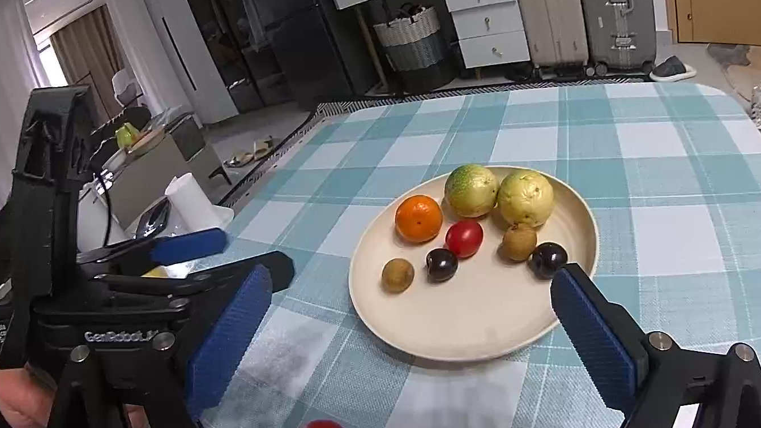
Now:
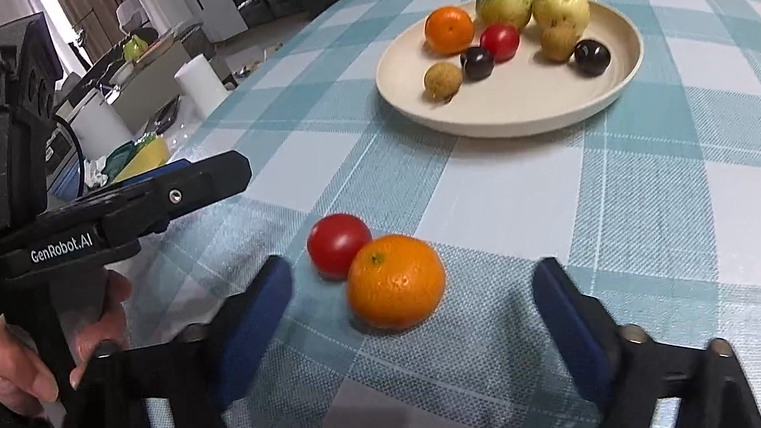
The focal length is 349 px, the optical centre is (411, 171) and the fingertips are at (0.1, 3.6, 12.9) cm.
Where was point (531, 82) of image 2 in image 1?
[489, 288]
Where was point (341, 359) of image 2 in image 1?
out of view
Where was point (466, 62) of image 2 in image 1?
[431, 266]
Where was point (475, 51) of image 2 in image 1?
[439, 254]
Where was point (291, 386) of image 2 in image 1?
out of view
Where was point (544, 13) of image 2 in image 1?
[508, 210]
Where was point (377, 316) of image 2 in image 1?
out of view
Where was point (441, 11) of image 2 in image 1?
[411, 202]
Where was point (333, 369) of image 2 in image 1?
out of view
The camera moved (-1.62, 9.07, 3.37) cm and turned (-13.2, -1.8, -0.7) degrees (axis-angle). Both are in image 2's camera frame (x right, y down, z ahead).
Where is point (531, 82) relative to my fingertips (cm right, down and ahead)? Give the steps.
Same point in image 1: (489, 288)
Lens distortion: too large to triangulate
Depth ≈ 22.6 cm
Right of the camera ≈ 8.3 cm
Down from the camera ≈ -6.2 cm
From the fingertips = (right, down, depth) − fingertips = (8.3, -6.2, 22.6) − (0.1, 3.6, 12.9) = (8.2, -9.8, 9.7) cm
Would the fingertips close on that exact spot? no
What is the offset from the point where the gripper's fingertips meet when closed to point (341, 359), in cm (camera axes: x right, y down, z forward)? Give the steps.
Same point in image 1: out of view, so can't triangulate
Depth ≈ 13.8 cm
Right of the camera ≈ -3.2 cm
Down from the camera ≈ 8.4 cm
From the fingertips = (right, down, depth) − fingertips = (-3.2, 8.4, 13.8) − (0.1, 3.6, 12.9) = (-3.3, 4.8, 0.9) cm
Would the fingertips close on that exact spot? no
